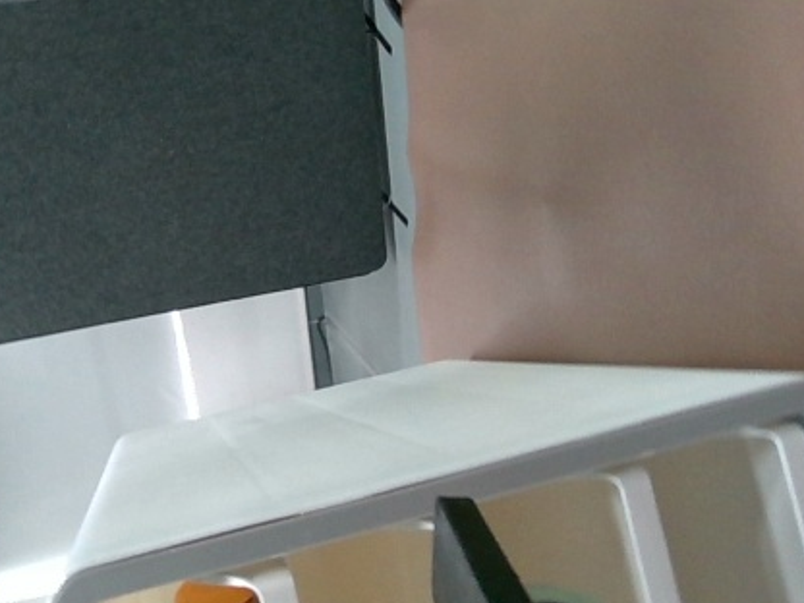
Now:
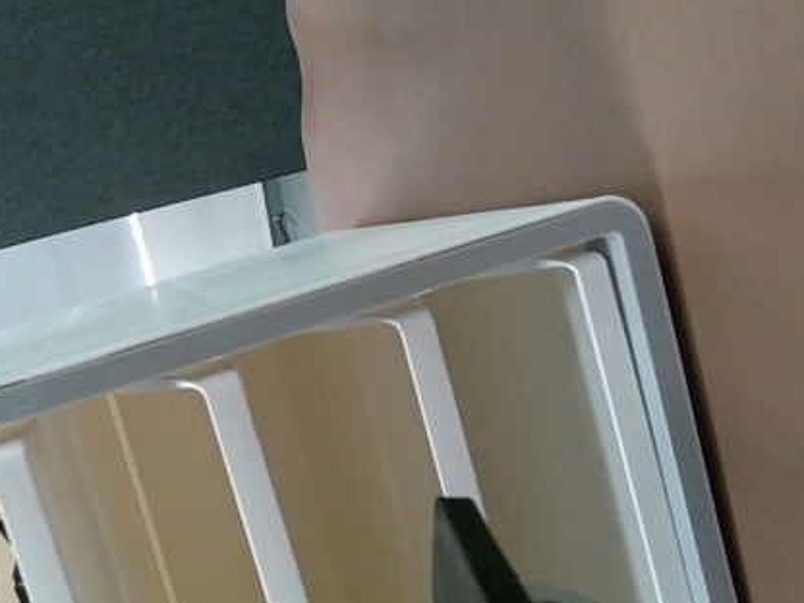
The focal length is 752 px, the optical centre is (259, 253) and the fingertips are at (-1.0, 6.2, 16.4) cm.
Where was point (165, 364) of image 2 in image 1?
[423, 506]
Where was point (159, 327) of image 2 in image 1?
[401, 468]
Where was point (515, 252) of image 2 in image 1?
[726, 420]
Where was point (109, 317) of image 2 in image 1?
[284, 441]
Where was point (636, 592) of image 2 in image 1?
out of view
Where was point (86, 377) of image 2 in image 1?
[357, 514]
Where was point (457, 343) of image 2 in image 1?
[666, 500]
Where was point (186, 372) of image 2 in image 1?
[435, 514]
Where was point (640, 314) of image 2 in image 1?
out of view
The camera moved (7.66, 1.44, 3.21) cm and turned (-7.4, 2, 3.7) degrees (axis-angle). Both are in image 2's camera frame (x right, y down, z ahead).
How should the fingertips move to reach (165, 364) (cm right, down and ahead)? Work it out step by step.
In image 1: (423, 506)
Lens distortion: small
With the camera's turn undone = (423, 506) rotated by (7.4, -2, -3.7) degrees = (403, 391)
Disparity in x = 403 - 165 = 238 px
Pixels from centre = 403 - 259 = 144 px
Depth = (focal length · move right - pixels from centre · move ahead) / disparity = (752 · 7.66 - 144 · 3.21) / 238 = (5760.32 - 462.24) / 238 = 5298.08 / 238 = 22.3 cm
Right of the camera = (x - centre x) · depth / focal length = (165 - 259) · 22.3 / 752 = -2.8 cm
Down from the camera = (y - centre y) · depth / focal length = (364 - 253) · 22.3 / 752 = 3.3 cm
Offset = (right, down, depth) - fingertips = (-2.8, 3.3, 22.3) - (-1.0, 6.2, 16.4) = (-1.8, -2.9, 5.9) cm
Between the fingers? no
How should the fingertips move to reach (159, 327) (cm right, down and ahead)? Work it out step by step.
In image 1: (401, 468)
Lens distortion: small
With the camera's turn undone = (401, 468) rotated by (7.4, -2, -3.7) degrees = (381, 357)
Disparity in x = 381 - 159 = 222 px
Pixels from centre = 381 - 259 = 122 px
Depth = (focal length · move right - pixels from centre · move ahead) / disparity = (752 · 7.66 - 122 · 3.21) / 222 = (5760.32 - 391.62) / 222 = 5368.7 / 222 = 24.2 cm
Right of the camera = (x - centre x) · depth / focal length = (159 - 259) · 24.2 / 752 = -3.2 cm
Down from the camera = (y - centre y) · depth / focal length = (327 - 253) · 24.2 / 752 = 2.4 cm
Offset = (right, down, depth) - fingertips = (-3.2, 2.4, 24.2) - (-1.0, 6.2, 16.4) = (-2.2, -3.8, 7.8) cm
Between the fingers? no
